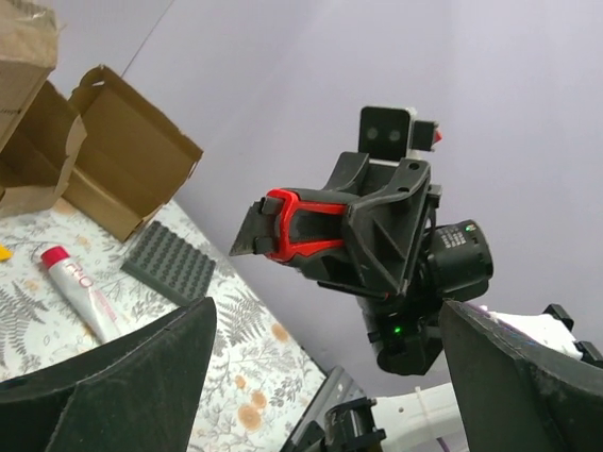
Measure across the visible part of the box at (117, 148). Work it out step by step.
Physical span ~ 18.3 cm
Opposite edges: (72, 202), (153, 106)
Span in pixels = sqrt((153 - 72)**2 + (202 - 106)**2) = 126 px
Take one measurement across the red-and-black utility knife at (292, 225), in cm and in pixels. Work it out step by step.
Physical span ~ 2.9 cm
Opposite edges: (286, 264), (298, 189)
Span in pixels = sqrt((298 - 286)**2 + (264 - 189)**2) = 76 px
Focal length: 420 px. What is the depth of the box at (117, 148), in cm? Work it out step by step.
Distance from the camera = focal length * physical span / span in pixels = 420 * 18.3 / 126 = 61.0 cm
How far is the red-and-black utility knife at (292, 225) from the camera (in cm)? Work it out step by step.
Distance from the camera = focal length * physical span / span in pixels = 420 * 2.9 / 76 = 16.0 cm
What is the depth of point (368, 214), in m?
0.22
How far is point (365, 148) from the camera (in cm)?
33.4
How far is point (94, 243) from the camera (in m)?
0.59
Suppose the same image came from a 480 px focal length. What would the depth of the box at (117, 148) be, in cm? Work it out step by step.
Distance from the camera = focal length * physical span / span in pixels = 480 * 18.3 / 126 = 69.7 cm
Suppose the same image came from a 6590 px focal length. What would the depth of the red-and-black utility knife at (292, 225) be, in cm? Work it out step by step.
Distance from the camera = focal length * physical span / span in pixels = 6590 * 2.9 / 76 = 251.5 cm
